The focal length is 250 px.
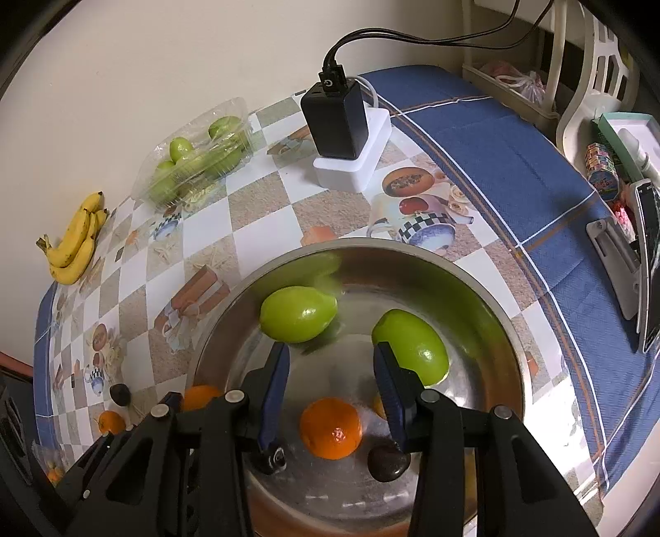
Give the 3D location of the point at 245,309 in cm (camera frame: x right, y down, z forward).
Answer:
(-6.1, 1.9, 17.8)

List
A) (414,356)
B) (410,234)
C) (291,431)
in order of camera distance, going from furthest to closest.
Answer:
(410,234)
(291,431)
(414,356)

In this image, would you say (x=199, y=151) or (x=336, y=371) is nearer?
(x=336, y=371)

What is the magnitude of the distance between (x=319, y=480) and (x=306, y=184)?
262mm

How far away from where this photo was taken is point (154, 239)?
0.273 meters

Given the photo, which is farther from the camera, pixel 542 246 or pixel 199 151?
pixel 199 151

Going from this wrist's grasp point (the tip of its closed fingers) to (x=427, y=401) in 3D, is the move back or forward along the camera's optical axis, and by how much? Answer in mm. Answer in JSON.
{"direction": "back", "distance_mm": 59}

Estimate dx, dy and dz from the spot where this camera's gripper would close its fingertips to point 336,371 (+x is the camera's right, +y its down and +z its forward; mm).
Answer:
(4, 24, 40)

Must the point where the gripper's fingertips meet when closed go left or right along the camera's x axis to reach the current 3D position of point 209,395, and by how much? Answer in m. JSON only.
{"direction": "left", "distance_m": 0.078}

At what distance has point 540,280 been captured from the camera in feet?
0.505

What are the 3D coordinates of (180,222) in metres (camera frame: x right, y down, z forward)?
(-0.186, -0.078, 0.270)

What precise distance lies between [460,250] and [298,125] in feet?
0.859

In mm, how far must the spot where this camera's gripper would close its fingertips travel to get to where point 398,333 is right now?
40

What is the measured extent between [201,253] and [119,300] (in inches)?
6.10

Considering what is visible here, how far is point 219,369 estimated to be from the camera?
0.171 meters

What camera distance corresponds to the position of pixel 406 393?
0.076 meters

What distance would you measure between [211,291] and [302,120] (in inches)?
10.10

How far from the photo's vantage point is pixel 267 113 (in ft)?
1.080

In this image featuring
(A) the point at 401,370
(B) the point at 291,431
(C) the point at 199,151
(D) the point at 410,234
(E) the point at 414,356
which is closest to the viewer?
(A) the point at 401,370

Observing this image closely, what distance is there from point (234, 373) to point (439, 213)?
213 mm

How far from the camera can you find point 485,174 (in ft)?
0.664

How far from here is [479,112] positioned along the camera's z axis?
0.242m

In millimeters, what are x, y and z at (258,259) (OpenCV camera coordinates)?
(-63, -22, 220)

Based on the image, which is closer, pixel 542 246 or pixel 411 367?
pixel 411 367

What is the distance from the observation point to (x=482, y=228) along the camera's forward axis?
0.599 feet

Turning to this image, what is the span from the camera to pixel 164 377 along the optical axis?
197 millimetres

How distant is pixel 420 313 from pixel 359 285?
4.9 cm
